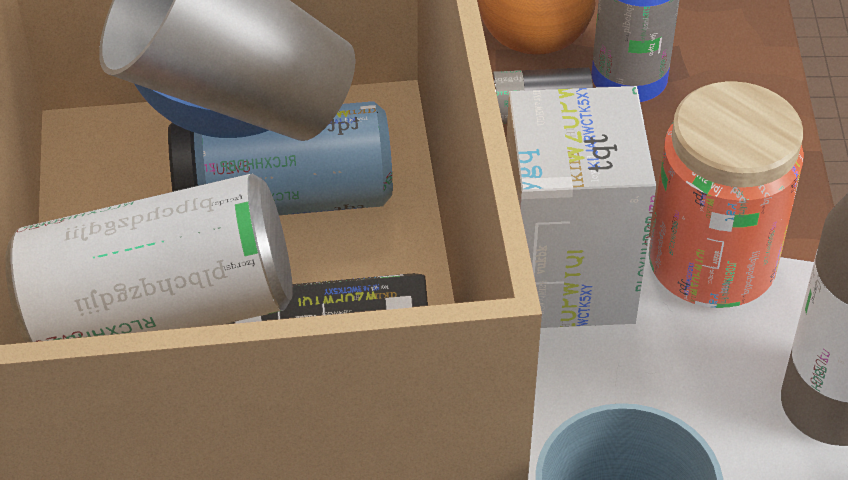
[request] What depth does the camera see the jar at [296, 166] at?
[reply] 102.2 centimeters
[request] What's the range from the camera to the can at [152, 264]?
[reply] 80.2 centimeters
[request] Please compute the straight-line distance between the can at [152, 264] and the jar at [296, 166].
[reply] 23.1 centimeters
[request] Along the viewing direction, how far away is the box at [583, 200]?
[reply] 93.2 centimeters
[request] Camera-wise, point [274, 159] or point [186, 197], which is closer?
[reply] Point [186, 197]
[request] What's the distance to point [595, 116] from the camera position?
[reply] 96.0 centimeters
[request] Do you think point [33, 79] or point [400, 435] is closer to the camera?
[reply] Point [400, 435]
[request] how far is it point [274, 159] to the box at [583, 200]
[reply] 19.4 centimeters
